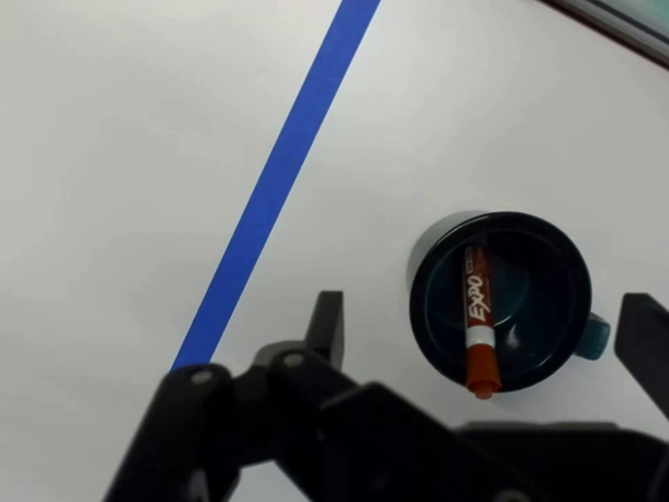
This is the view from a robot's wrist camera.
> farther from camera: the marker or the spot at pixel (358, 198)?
the spot at pixel (358, 198)
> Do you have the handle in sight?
yes
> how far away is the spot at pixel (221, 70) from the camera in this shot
36.3 centimeters
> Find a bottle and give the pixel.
no bottle in view
